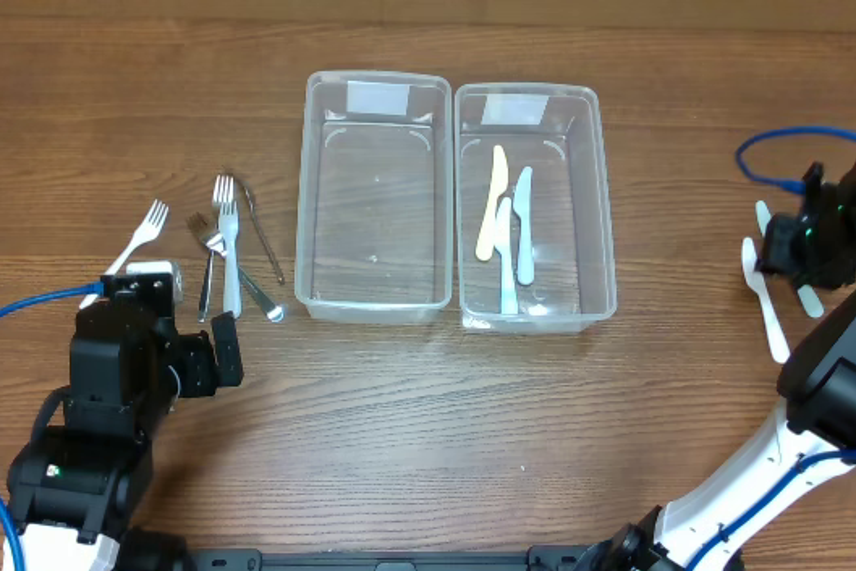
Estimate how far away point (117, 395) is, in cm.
53.5
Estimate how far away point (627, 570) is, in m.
0.708
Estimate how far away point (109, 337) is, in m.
0.522
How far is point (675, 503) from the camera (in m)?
0.702
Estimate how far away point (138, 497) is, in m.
0.536
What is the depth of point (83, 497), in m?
0.495
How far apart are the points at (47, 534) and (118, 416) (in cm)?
9.3
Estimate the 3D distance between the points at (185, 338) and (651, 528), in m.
0.475
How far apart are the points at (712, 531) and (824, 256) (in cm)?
34.8
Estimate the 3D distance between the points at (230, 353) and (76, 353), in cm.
17.8
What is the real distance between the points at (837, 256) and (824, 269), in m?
0.031
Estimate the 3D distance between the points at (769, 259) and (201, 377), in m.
0.642
